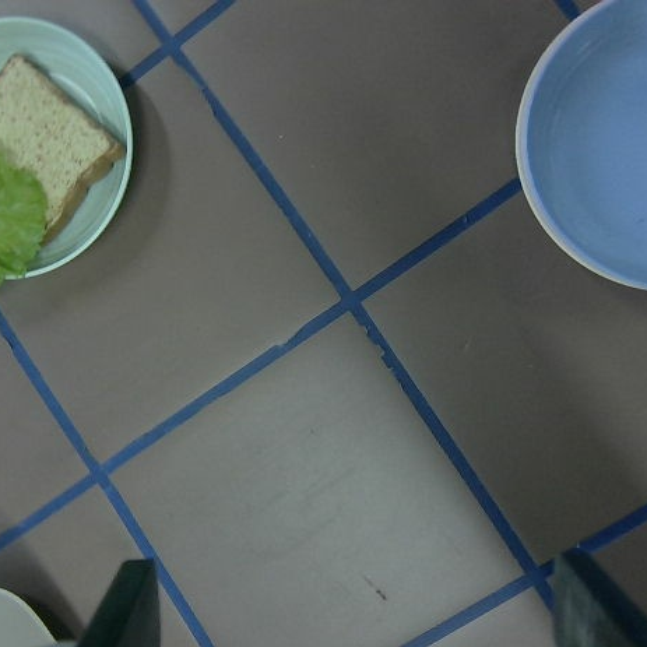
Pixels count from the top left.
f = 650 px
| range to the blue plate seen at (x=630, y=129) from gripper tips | 16 inches. |
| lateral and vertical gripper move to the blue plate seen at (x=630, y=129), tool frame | Right: 8 inches, then up: 7 inches. |
